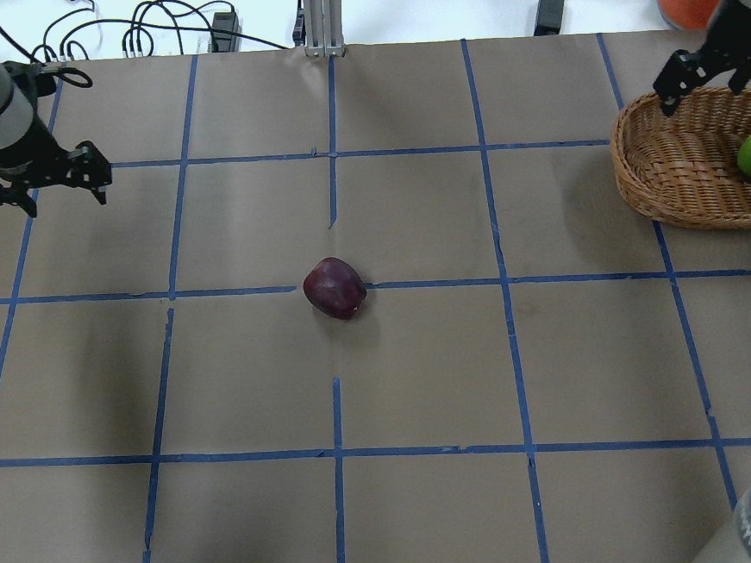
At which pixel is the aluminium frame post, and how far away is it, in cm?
(323, 33), 102.2 cm
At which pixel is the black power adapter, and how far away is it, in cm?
(550, 8), 115.8 cm
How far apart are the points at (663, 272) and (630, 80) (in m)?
0.35
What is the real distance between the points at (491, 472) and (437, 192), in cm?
42.6
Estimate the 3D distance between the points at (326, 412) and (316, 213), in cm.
31.4
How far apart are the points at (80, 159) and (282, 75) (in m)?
0.47
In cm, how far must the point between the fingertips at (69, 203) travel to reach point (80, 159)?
10.6
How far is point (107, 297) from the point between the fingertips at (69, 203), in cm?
16.3
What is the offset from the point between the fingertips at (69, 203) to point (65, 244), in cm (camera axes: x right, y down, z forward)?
-6.8, 4.1, 14.7
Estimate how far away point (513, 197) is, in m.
0.94
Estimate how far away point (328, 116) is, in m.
1.01
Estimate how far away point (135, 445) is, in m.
0.80
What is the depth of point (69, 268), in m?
0.92
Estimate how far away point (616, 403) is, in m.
0.80
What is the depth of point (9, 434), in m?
0.82
